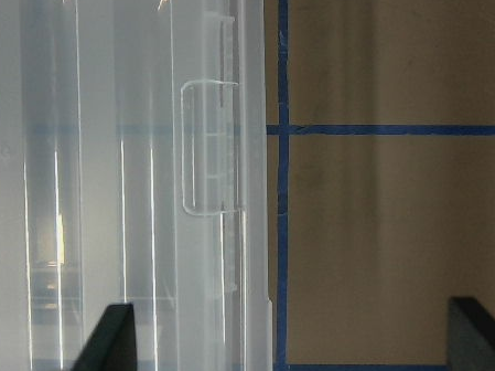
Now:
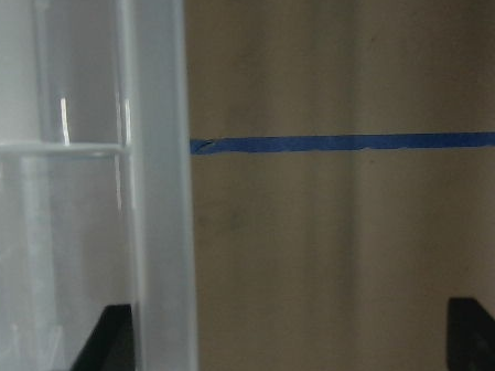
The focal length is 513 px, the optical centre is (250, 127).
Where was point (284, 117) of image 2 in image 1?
[351, 112]
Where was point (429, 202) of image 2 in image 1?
[453, 173]
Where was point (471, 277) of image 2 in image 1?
[488, 230]
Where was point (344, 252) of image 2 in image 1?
[393, 205]
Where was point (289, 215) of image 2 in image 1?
[355, 177]
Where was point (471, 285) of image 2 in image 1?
[488, 236]
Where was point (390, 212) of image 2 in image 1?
[425, 179]
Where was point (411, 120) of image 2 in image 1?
[438, 116]
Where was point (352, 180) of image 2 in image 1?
[397, 155]
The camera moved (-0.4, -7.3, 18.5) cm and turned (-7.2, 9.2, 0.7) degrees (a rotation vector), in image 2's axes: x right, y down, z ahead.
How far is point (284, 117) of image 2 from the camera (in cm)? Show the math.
Same point in image 1: (351, 112)
Lens distortion: small
Corrected for the turn = (351, 112) rotated by (7.2, -9.2, -0.7) degrees = (267, 47)
Parallax in y = 47 - 117 = -70 px
Pixels from centre = 47 - 127 = -80 px
Depth = (focal length · move down - pixels from centre · move ahead) / parallax = (513 · (-7.3) - (-80) · 18.5) / (-70) = (-3744.9 - (-1480)) / (-70) = -2264.9 / (-70) = 32.4 cm
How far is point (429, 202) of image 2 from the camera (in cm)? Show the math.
Same point in image 1: (453, 173)
Lens distortion: small
Corrected for the turn = (453, 173) rotated by (7.2, -9.2, -0.7) degrees = (362, 106)
Parallax in y = 106 - 202 = -96 px
Pixels from centre = 106 - 127 = -21 px
Depth = (focal length · move down - pixels from centre · move ahead) / parallax = (513 · (-7.3) - (-21) · 18.5) / (-96) = (-3744.9 - (-388.5)) / (-96) = -3356.4 / (-96) = 35.0 cm
